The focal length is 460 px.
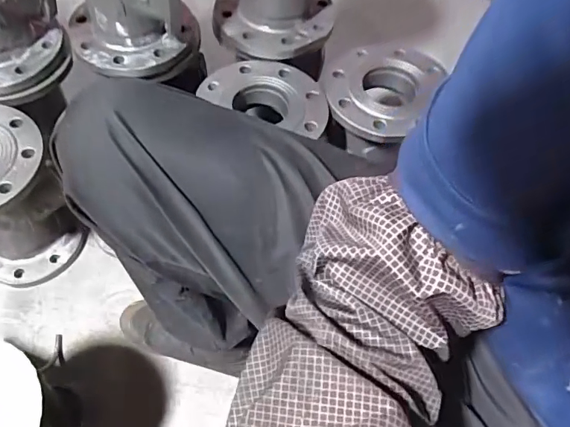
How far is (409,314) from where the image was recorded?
238 mm

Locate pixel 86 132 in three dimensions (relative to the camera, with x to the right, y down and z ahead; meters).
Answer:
(-0.155, -0.063, 0.350)

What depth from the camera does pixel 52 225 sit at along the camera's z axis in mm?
765

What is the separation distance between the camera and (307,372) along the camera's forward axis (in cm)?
21.6

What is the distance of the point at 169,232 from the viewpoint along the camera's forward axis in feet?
1.239

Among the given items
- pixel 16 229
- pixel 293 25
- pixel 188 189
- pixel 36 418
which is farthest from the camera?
pixel 293 25

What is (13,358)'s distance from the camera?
432 mm

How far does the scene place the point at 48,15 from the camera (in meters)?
0.673

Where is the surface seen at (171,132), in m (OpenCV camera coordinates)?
(-0.091, -0.063, 0.363)

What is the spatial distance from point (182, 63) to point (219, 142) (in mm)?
406

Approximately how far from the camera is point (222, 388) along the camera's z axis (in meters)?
0.683

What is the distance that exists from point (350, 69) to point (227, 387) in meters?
0.530

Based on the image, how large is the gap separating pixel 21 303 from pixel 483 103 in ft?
2.423

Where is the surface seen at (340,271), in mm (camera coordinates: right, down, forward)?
(27, 30, 240)

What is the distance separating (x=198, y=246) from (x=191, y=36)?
50.0cm

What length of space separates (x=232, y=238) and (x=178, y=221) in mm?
48

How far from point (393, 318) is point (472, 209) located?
0.230ft

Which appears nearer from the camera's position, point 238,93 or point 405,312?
point 405,312

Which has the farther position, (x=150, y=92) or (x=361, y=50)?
(x=361, y=50)

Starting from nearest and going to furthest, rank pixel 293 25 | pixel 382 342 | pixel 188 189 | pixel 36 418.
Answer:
pixel 382 342
pixel 188 189
pixel 36 418
pixel 293 25

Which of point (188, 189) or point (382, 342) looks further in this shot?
point (188, 189)

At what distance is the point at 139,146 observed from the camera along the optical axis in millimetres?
351

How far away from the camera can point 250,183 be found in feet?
1.253
